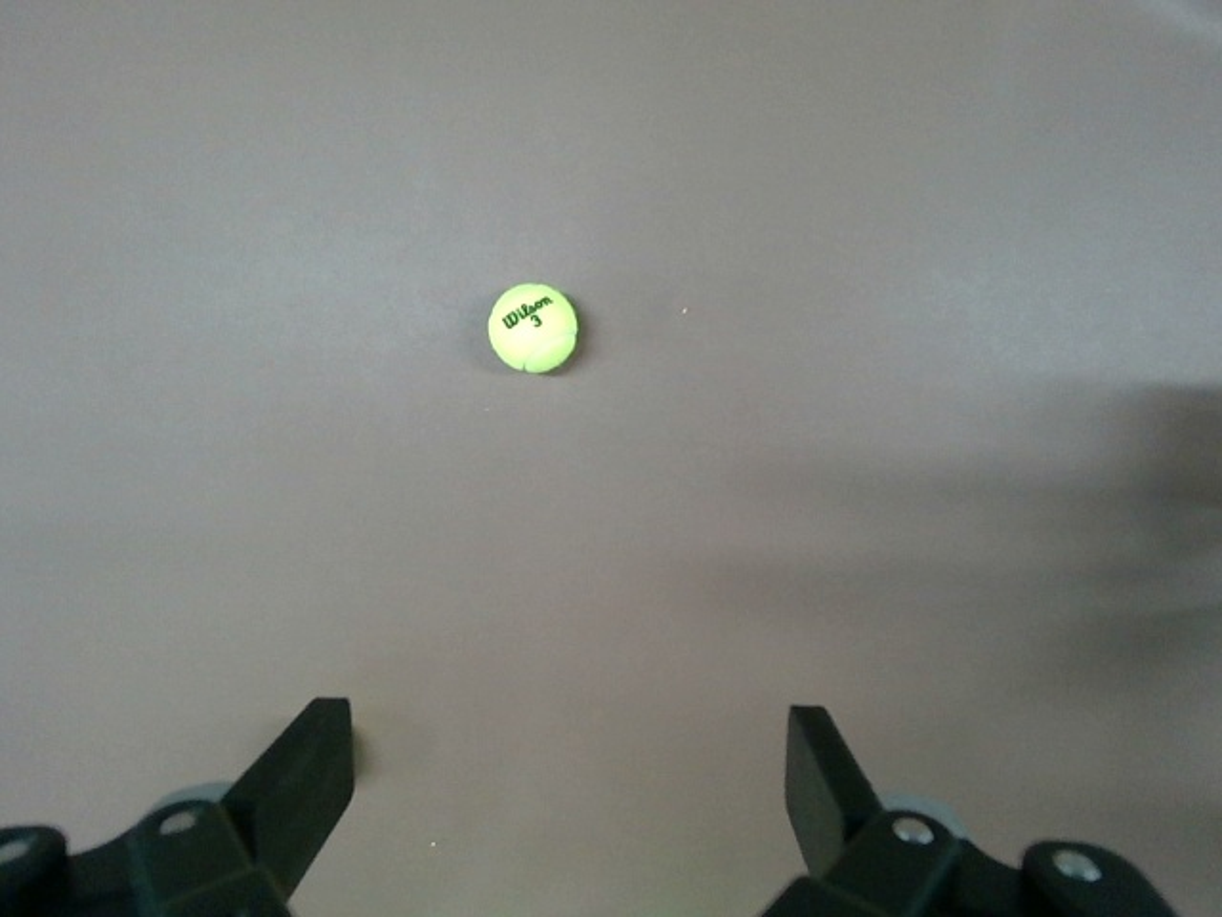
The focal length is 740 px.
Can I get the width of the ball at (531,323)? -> 6.7 centimeters, roughly.
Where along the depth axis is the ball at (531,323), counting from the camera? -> It's about 55.7 centimeters away.
